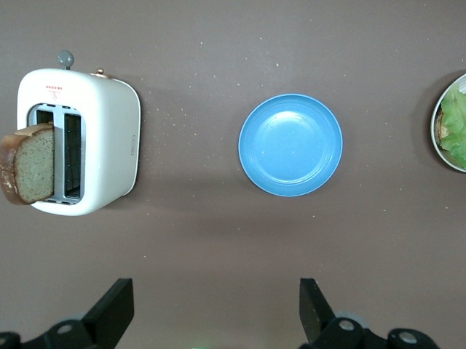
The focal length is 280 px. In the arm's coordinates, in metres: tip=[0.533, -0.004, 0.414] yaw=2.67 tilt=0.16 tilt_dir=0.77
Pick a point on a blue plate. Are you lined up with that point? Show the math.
Blue plate: at (290, 147)
Going straight down, the gripper lands at: (240, 161)
Offset right in the picture ~ 0.098 m
Offset up in the picture ~ 0.025 m
Picture right, in the arm's axes = (cos(yaw), sin(yaw)) = (cos(2.67), sin(2.67)) = (-0.891, 0.454)
Picture up, in the arm's axes = (-sin(yaw), cos(yaw)) = (-0.454, -0.891)
Move = offset right * picture right + offset up * picture up = 0.098 * (-0.891, 0.454) + 0.025 * (-0.454, -0.891) = (-0.099, 0.022) m
New position = tip + move = (0.533, -0.004) + (-0.099, 0.022) = (0.434, 0.018) m
Length of the move = sqrt((-0.099)**2 + 0.022**2) = 0.101 m
Lined up (within 0.02 m)? 0.101 >= 0.02, so no
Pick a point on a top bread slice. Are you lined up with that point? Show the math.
Top bread slice: at (26, 150)
Going straight down, the gripper lands at: (240, 161)
Offset right in the picture ~ -0.274 m
Offset up in the picture ~ 0.051 m
Picture right, in the arm's axes = (cos(yaw), sin(yaw)) = (cos(2.67), sin(2.67)) = (-0.891, 0.454)
Picture up, in the arm's axes = (-sin(yaw), cos(yaw)) = (-0.454, -0.891)
Move = offset right * picture right + offset up * picture up = -0.274 * (-0.891, 0.454) + 0.051 * (-0.454, -0.891) = (0.221, -0.170) m
New position = tip + move = (0.533, -0.004) + (0.221, -0.170) = (0.754, -0.174) m
Length of the move = sqrt(0.221**2 + (-0.170)**2) = 0.279 m
Lined up (within 0.02 m)? 0.279 >= 0.02, so no
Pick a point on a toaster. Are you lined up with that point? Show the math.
Toaster: at (92, 109)
Going straight down, the gripper lands at: (240, 161)
Offset right in the picture ~ -0.208 m
Offset up in the picture ~ 0.103 m
Picture right, in the arm's axes = (cos(yaw), sin(yaw)) = (cos(2.67), sin(2.67)) = (-0.891, 0.454)
Picture up, in the arm's axes = (-sin(yaw), cos(yaw)) = (-0.454, -0.891)
Move = offset right * picture right + offset up * picture up = -0.208 * (-0.891, 0.454) + 0.103 * (-0.454, -0.891) = (0.139, -0.186) m
New position = tip + move = (0.533, -0.004) + (0.139, -0.186) = (0.672, -0.190) m
Length of the move = sqrt(0.139**2 + (-0.186)**2) = 0.232 m
Lined up (within 0.02 m)? 0.232 >= 0.02, so no
